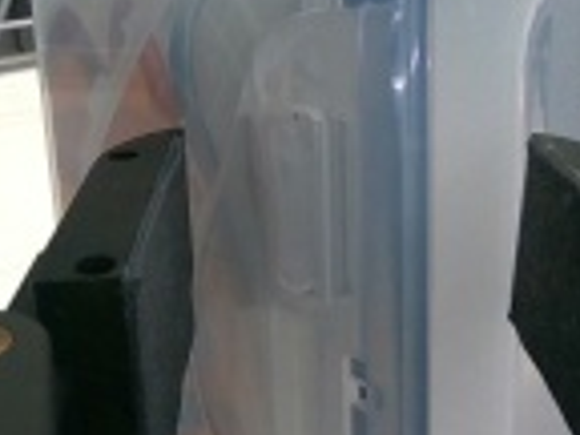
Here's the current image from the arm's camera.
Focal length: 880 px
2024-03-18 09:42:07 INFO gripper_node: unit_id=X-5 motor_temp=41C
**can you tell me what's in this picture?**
it's a blurry close-up of clear, bluish plastic containers or packages with a dark gripper finger on each side.

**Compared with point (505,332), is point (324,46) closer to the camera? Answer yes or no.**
Yes.

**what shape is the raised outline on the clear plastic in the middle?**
a tall, narrow rounded rectangle

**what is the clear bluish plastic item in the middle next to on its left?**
it's next to a black gripper finger.

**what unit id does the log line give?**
the unit id in the log line is X-5.

